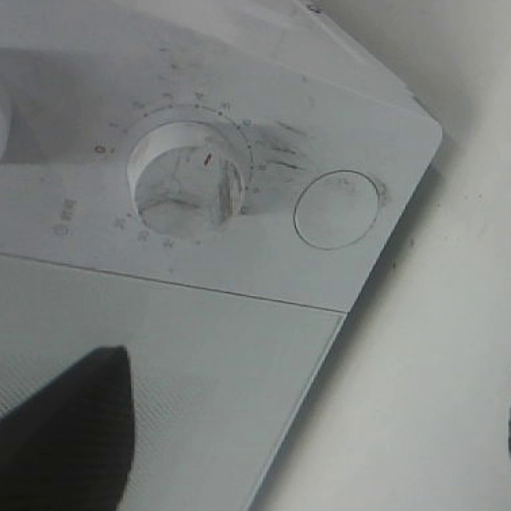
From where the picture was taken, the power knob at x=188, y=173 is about 21.8 centimeters away.
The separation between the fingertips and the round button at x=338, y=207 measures 14.9 centimeters.
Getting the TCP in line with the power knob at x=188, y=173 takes 4.1 centimeters left and 0.9 centimeters up.
